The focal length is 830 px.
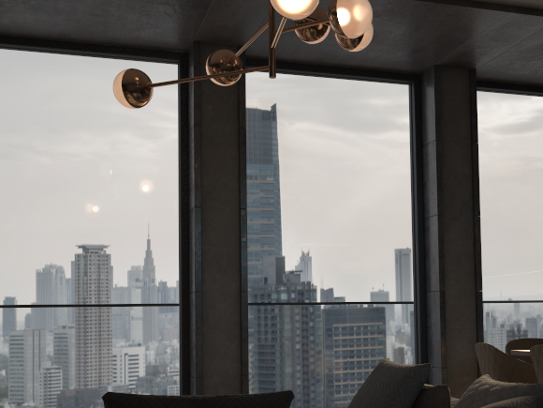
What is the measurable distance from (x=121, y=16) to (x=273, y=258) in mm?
2038

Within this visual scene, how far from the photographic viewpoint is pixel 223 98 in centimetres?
618

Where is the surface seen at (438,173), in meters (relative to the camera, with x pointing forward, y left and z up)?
(6.50, -1.32, 0.25)

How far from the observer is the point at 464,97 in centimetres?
669

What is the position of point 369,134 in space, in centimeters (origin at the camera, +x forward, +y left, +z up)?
(672, -80, 56)

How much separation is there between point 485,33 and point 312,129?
1.53 metres

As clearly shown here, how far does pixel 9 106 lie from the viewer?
606 centimetres

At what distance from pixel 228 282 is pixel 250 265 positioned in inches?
14.8

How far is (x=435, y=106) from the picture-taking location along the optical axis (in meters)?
6.58

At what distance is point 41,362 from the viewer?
19.2 ft

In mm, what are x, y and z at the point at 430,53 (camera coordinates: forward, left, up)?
(6362, -1219, 1146)

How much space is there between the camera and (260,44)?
6.20m

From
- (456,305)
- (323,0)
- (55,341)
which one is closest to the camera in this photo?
(323,0)

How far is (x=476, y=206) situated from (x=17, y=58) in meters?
3.59

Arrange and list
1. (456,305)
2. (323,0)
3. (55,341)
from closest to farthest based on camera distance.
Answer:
(323,0) → (55,341) → (456,305)

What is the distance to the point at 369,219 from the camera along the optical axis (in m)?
6.62

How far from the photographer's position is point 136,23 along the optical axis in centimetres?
583

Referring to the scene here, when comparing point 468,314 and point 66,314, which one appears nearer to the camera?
point 66,314

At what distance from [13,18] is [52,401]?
2595 mm

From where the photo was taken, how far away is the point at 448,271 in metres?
6.44

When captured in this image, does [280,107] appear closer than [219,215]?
No

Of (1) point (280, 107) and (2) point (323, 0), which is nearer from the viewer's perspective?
(2) point (323, 0)

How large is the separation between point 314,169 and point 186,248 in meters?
1.19
